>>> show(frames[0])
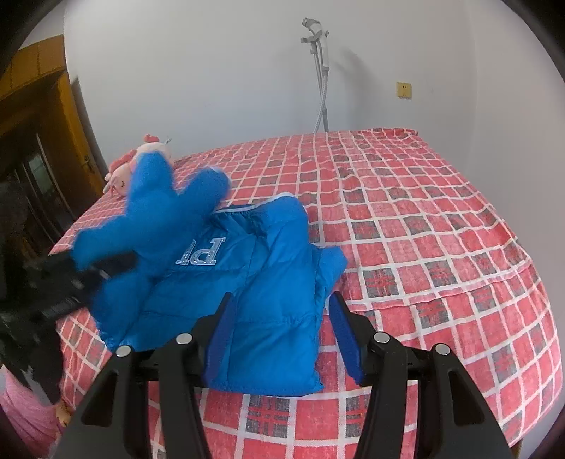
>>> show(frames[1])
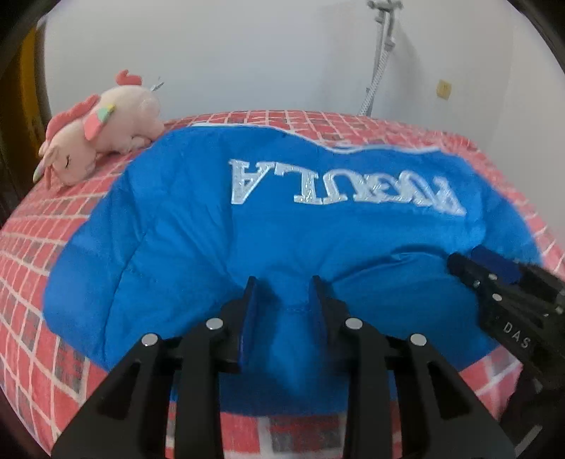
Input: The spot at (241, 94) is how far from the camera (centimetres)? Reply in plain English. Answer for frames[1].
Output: Around 78.0cm.
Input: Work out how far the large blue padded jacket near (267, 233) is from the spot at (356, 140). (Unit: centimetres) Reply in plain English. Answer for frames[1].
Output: About 32.7cm apart.
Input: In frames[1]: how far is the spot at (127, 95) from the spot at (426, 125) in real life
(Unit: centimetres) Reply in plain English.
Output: My estimate is 122.0cm.
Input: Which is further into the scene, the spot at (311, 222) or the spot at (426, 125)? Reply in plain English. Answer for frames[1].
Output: The spot at (426, 125) lies farther out.
